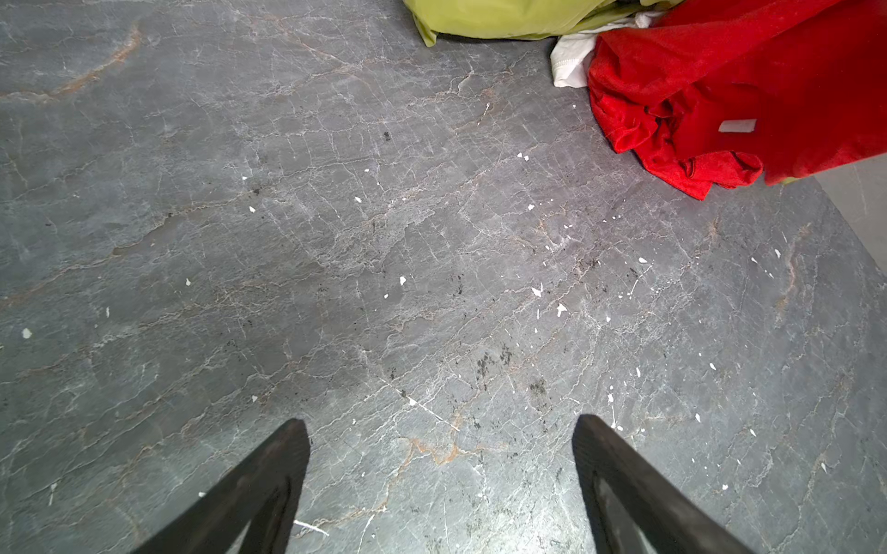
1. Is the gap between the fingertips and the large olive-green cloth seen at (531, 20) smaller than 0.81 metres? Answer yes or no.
yes
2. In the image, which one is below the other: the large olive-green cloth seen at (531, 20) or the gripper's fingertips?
the gripper's fingertips
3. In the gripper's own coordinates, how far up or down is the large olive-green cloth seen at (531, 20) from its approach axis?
up 0.151 metres
